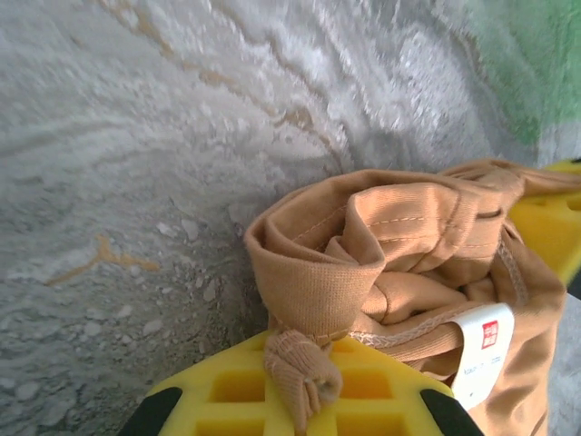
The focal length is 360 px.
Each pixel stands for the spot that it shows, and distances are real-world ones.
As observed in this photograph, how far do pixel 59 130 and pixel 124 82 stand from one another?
16 millimetres

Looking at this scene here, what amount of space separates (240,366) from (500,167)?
13.1 centimetres

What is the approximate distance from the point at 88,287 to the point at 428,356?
0.09 meters

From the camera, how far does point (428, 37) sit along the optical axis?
145mm

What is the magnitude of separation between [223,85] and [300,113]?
2.6 centimetres

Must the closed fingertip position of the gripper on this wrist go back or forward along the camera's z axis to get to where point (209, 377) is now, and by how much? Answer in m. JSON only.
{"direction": "back", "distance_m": 0.025}

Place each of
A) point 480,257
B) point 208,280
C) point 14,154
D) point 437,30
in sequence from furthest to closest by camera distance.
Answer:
point 437,30
point 480,257
point 208,280
point 14,154

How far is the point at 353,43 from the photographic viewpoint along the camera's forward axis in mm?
117

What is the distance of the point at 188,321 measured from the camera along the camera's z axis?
87mm

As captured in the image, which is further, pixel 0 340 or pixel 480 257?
pixel 480 257

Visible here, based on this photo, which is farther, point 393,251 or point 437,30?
point 437,30

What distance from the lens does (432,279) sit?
11.5 cm

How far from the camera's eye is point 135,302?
0.258 ft

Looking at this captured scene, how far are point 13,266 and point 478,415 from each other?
0.475 ft

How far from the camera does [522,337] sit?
0.12 metres

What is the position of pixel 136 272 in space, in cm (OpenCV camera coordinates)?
(-3.5, 1.2, 7.8)

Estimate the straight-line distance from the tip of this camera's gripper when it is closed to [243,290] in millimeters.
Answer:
22

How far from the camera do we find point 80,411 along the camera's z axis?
73 millimetres

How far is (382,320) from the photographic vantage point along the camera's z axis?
0.332 ft

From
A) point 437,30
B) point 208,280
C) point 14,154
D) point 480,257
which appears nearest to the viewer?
point 14,154

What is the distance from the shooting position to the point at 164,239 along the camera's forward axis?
82 mm

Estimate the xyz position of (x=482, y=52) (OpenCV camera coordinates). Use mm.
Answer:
(95, -84, 178)

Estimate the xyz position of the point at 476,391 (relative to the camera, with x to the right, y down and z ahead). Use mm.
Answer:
(58, 55, 112)

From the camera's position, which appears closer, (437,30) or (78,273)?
(78,273)

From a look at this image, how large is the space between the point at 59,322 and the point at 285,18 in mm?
93

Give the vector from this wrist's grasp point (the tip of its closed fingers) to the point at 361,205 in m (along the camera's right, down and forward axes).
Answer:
(0.017, -0.039, 0.004)

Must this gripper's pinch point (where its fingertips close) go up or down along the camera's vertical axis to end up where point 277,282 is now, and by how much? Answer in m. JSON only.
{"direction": "up", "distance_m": 0.022}
